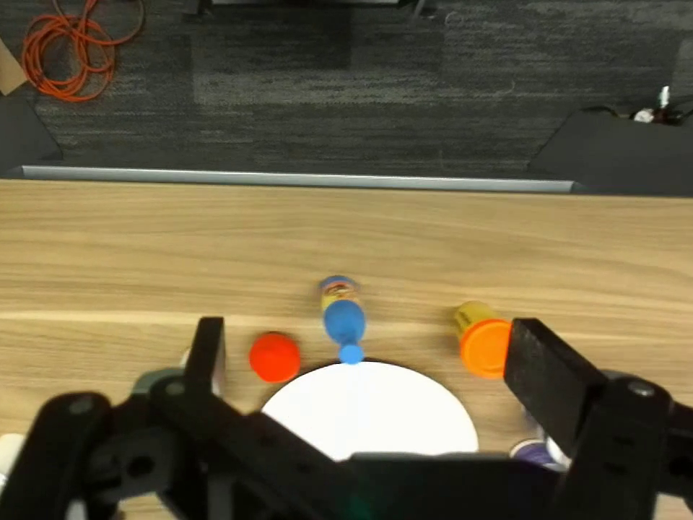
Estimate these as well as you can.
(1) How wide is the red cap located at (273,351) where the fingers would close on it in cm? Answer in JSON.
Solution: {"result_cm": 4.4}
